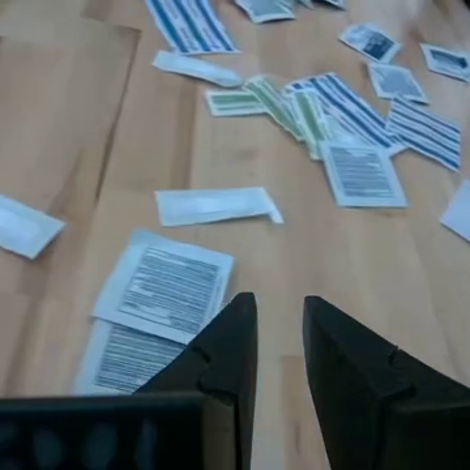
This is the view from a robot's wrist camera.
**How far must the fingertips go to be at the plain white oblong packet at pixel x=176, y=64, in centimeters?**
23.0 cm

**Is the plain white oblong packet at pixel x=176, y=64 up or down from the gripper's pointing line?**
up

